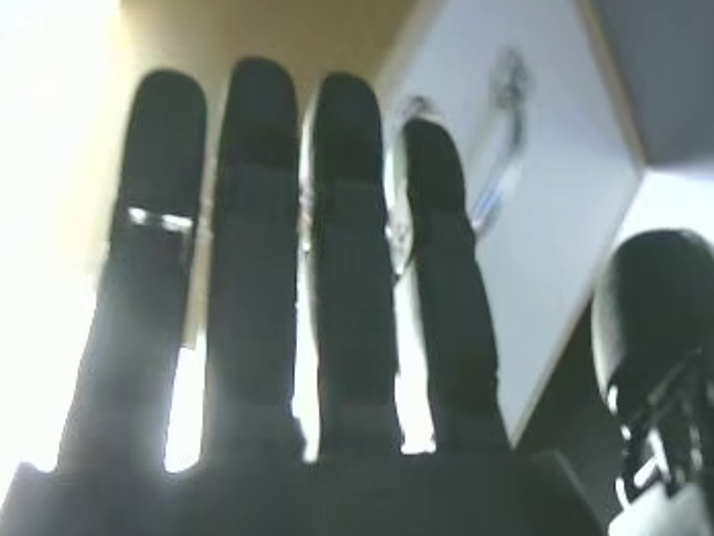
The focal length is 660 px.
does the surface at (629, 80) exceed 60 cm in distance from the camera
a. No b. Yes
a. No
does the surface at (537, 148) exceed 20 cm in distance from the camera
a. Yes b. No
a. Yes
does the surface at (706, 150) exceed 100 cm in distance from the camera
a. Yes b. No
b. No
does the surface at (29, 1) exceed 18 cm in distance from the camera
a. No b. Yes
b. Yes
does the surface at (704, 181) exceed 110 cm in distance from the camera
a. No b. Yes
a. No
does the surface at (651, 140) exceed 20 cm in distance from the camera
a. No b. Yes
b. Yes
